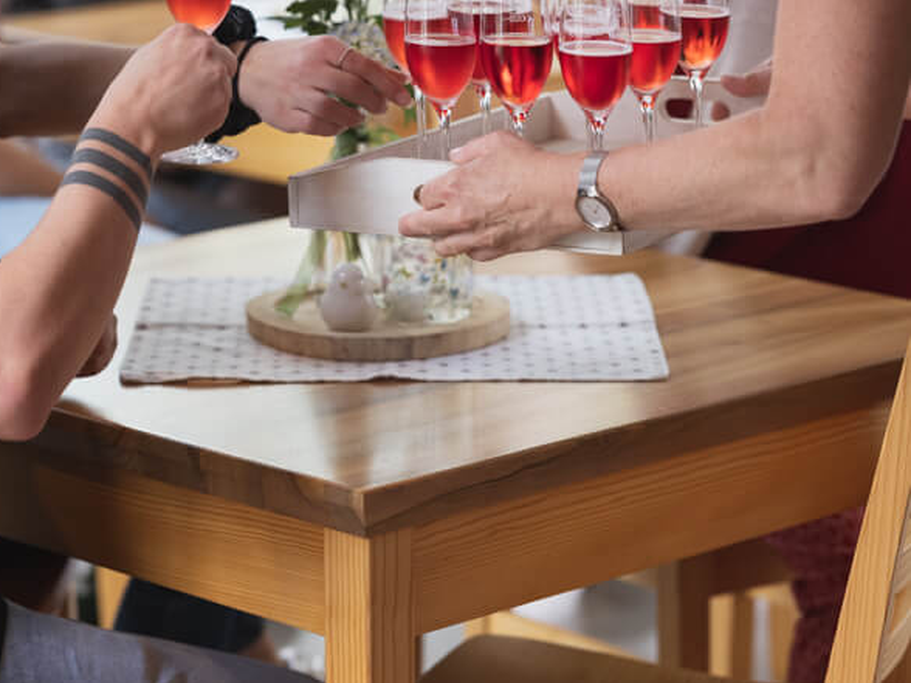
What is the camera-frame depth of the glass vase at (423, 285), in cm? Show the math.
Opposite edges: (369, 278), (473, 278)
Actual size across the line of sight ≈ 8.3 cm
Size in the image = 473 - 369 = 104 px
Focal length ≈ 3670 px
Depth = focal length · actual size / size in the image = 3670 · 8.3 / 104 = 292.9 cm
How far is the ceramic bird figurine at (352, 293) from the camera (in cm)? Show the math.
Opposite edges: (347, 261), (347, 332)
Actual size across the line of sight ≈ 5.7 cm
Size in the image = 332 - 261 = 71 px
Depth = focal length · actual size / size in the image = 3670 · 5.7 / 71 = 294.6 cm
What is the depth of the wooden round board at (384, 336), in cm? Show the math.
Opposite edges: (246, 324), (510, 326)
Actual size across the line of sight ≈ 21.0 cm
Size in the image = √((510 - 246)² + (326 - 324)²) = 264 px
Depth = focal length · actual size / size in the image = 3670 · 21.0 / 264 = 291.9 cm
